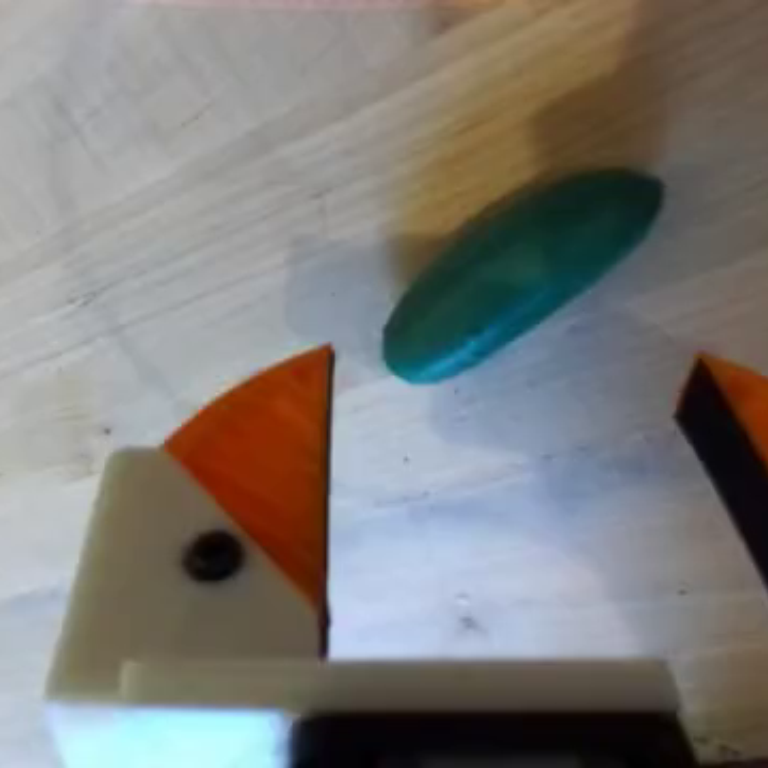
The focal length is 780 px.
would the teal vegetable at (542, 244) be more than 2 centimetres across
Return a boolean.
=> True
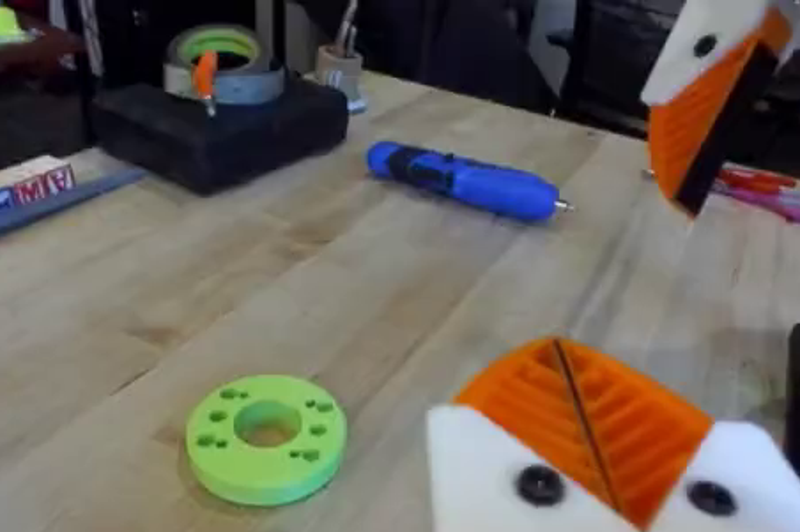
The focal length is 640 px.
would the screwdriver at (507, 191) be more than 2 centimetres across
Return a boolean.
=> True
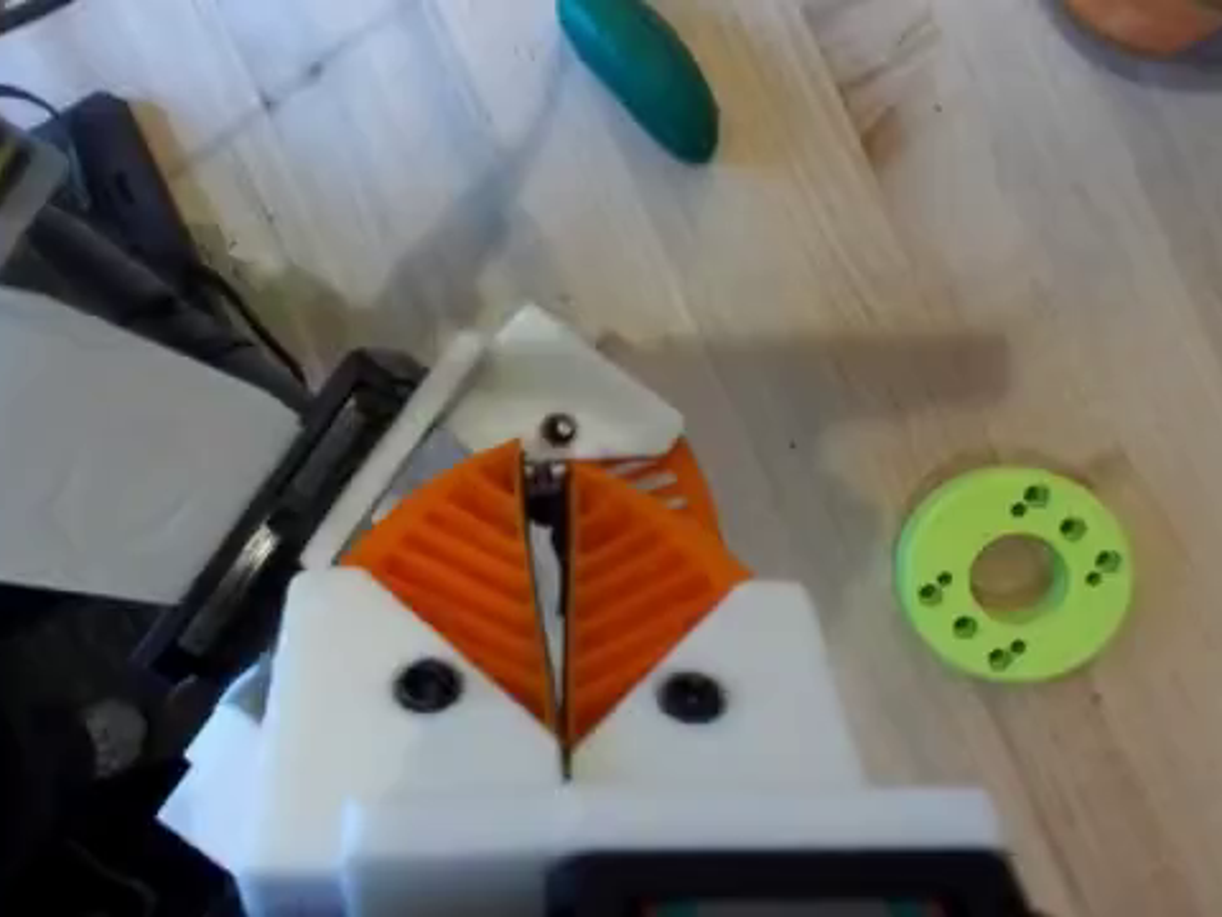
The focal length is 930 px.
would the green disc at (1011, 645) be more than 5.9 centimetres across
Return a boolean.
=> True
